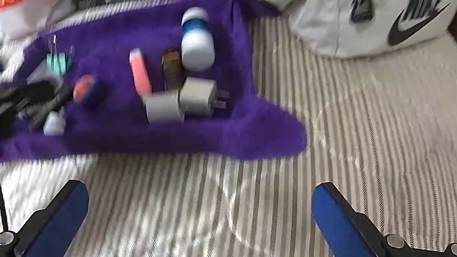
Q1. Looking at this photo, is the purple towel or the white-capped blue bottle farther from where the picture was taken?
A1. white-capped blue bottle

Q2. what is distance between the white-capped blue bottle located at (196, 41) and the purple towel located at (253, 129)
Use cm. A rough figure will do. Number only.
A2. 12

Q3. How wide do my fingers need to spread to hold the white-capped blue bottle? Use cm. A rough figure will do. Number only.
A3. 3

